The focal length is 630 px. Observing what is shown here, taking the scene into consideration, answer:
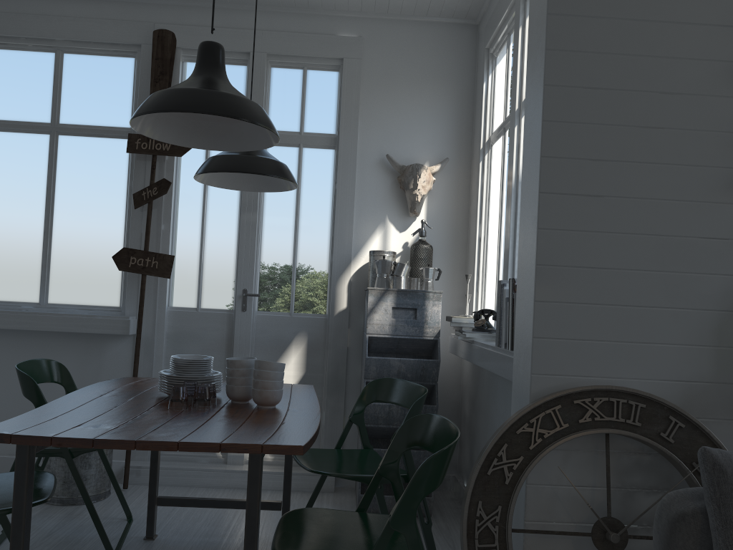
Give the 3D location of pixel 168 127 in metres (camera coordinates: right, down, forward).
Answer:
(-0.94, -0.76, 3.01)

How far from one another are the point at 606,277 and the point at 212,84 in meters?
1.83

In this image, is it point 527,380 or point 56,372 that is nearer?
point 527,380

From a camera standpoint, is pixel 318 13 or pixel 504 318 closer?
pixel 504 318

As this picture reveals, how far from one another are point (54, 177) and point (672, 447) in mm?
4586

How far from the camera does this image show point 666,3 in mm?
2635

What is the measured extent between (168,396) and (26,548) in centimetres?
99

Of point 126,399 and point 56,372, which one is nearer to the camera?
point 126,399

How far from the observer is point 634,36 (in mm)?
2625

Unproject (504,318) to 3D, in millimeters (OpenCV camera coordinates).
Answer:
(694, 160, 3195)

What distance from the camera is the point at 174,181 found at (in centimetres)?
491

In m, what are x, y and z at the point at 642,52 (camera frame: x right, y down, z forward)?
(1.14, -0.97, 2.62)

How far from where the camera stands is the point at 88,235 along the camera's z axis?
4906 mm

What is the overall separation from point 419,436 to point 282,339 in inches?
99.0

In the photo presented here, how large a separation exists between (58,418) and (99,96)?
3334mm

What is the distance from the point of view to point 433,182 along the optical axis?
4.92 meters

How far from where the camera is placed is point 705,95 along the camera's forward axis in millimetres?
2635

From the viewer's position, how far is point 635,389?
99.1 inches

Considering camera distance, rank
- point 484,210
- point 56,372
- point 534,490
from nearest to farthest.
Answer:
point 534,490
point 56,372
point 484,210

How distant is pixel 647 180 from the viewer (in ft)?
8.58

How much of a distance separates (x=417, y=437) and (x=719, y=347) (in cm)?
130

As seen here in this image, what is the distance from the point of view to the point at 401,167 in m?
4.84

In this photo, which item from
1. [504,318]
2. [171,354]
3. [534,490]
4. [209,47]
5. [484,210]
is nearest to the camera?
[534,490]
